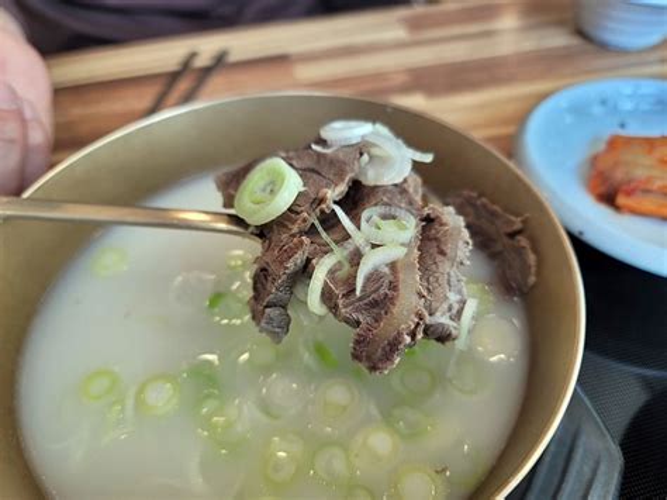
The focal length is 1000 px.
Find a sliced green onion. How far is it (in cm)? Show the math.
Pixel: (268, 192)
Edge pixels: (241, 217), (291, 168)
Span in the image = sqrt((291 - 241)**2 + (217 - 168)**2) = 70 px
Physical span ~ 2.0 cm
Distance from the camera = focal length * physical span / span in the image = 1000 * 2.0 / 70 = 28.6 cm
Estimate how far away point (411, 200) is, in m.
0.285
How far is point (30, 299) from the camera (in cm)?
31.5
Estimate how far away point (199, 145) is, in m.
0.352
